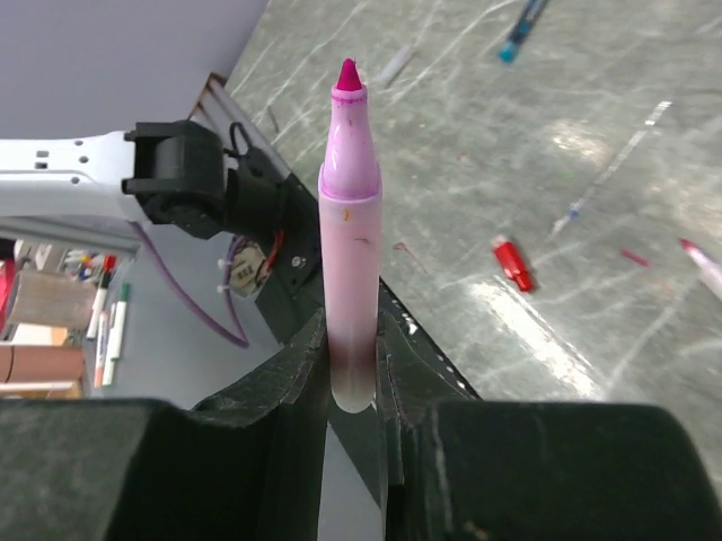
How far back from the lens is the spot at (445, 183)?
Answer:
34.6 cm
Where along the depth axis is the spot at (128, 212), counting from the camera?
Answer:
36.7 cm
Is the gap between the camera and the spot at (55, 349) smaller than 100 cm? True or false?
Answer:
True
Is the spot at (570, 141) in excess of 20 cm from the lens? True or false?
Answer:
True
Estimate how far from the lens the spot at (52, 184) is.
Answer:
33.5 cm
